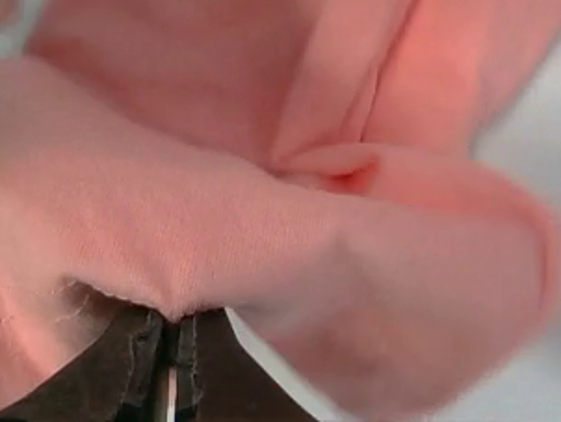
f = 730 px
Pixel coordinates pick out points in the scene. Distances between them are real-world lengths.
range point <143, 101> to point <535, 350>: 5.9 inches
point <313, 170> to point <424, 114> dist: 1.5 inches
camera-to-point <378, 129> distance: 9.2 inches
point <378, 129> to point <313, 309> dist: 4.2 inches
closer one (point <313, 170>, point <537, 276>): Point <537, 276>
